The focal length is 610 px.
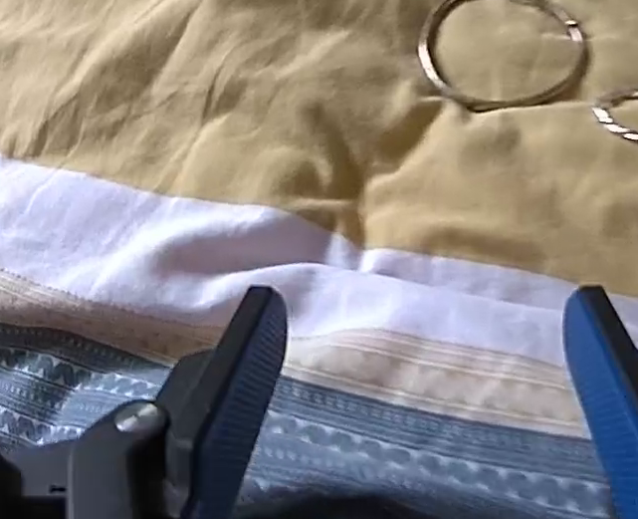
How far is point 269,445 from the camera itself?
0.16 metres

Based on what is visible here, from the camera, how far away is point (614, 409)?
0.276 ft

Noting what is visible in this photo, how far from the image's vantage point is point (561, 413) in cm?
14.9

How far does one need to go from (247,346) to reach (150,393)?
3.95 inches

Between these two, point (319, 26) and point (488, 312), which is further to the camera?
point (319, 26)

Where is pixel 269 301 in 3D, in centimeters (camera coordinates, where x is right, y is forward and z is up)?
(-0.9, 11.4, -0.8)

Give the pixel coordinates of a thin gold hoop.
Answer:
[506, 48]

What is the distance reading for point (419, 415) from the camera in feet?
0.52

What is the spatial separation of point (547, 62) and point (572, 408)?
0.14 metres

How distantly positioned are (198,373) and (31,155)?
0.648ft

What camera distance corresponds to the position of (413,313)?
0.18 m

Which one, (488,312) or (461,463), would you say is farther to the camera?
(488,312)

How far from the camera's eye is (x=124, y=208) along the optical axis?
22.5 centimetres

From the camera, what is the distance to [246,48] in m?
0.24

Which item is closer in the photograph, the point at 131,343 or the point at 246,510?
the point at 246,510

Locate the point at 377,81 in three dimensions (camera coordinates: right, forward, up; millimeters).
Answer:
(23, 233, 70)

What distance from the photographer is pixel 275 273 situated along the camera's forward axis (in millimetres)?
200

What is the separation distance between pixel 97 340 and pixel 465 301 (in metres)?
0.12
